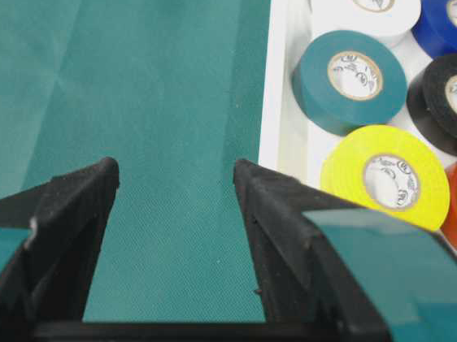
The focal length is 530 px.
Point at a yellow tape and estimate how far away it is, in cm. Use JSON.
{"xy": [381, 169], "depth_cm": 32.6}
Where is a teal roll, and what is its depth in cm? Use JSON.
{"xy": [349, 81], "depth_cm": 34.7}
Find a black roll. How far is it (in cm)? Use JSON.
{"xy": [433, 114], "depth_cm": 33.6}
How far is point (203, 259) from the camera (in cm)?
29.5
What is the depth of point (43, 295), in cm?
11.7
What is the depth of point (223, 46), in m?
0.359
